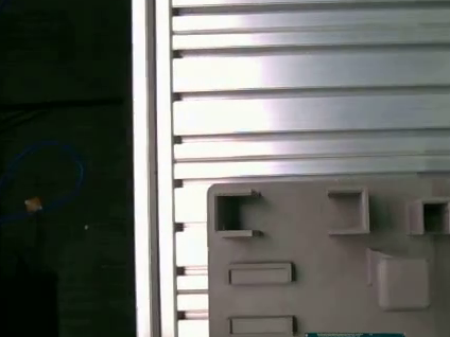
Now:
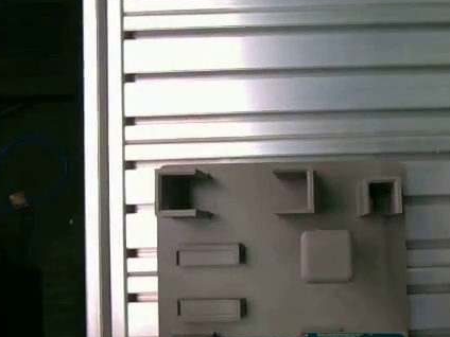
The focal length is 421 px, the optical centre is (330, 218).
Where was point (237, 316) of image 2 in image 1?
[289, 334]
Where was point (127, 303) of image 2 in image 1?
[177, 321]
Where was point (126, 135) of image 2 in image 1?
[175, 153]
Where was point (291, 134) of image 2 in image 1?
[339, 152]
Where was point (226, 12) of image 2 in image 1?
[275, 31]
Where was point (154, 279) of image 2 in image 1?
[203, 296]
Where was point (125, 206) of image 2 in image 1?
[174, 224]
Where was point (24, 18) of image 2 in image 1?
[40, 24]
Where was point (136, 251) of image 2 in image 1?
[184, 269]
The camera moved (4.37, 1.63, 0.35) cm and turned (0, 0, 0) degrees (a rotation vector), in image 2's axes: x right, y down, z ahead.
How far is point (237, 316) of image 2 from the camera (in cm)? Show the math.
In image 1: (289, 334)
Lens distortion: small
With the camera's turn undone = (289, 334) rotated by (0, 0, 0) degrees = (289, 334)
Disparity in x = 289 - 237 = 52 px
Pixels from centre = 289 - 330 = -41 px
Depth = (focal length * move right - pixels from centre * move ahead) / disparity = (421 * 4.37 - (-41) * 0.35) / 52 = (1839.77 - (-14.35)) / 52 = 1854.12 / 52 = 35.7 cm
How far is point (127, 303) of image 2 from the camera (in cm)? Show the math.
In image 1: (177, 321)
Lens distortion: small
With the camera's turn undone = (177, 321) rotated by (0, 0, 0) degrees = (177, 321)
Disparity in x = 177 - 127 = 50 px
Pixels from centre = 177 - 330 = -153 px
Depth = (focal length * move right - pixels from centre * move ahead) / disparity = (421 * 4.37 - (-153) * 0.35) / 50 = (1839.77 - (-53.55)) / 50 = 1893.32 / 50 = 37.9 cm
